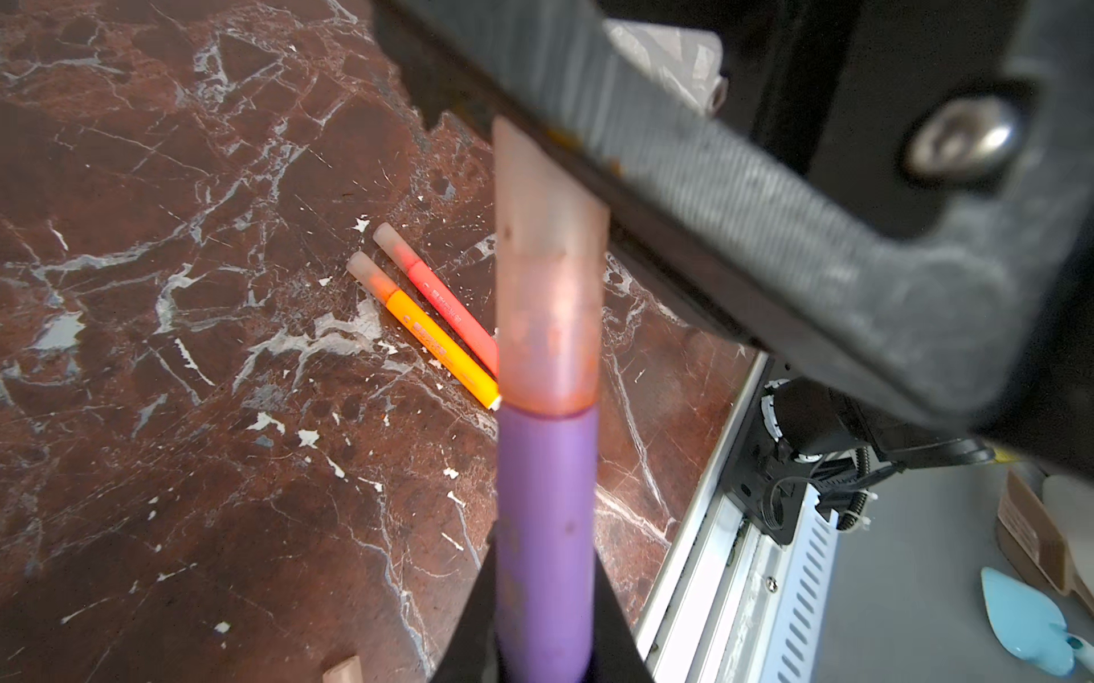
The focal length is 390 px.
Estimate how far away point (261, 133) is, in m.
0.274
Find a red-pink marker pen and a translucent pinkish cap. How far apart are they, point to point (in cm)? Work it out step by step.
Red-pink marker pen: pixel (408, 262), depth ~ 26.7 cm
Translucent pinkish cap: pixel (362, 268), depth ~ 25.2 cm
Offset across the image ~ 2.6 cm
Depth offset = 26.7 - 25.2 = 1.5 cm
Total distance = sqrt(offset across the image**2 + depth offset**2) = sqrt(2.6**2 + 1.5**2) = 3.0 cm
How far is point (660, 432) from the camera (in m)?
0.307
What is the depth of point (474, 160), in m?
0.343
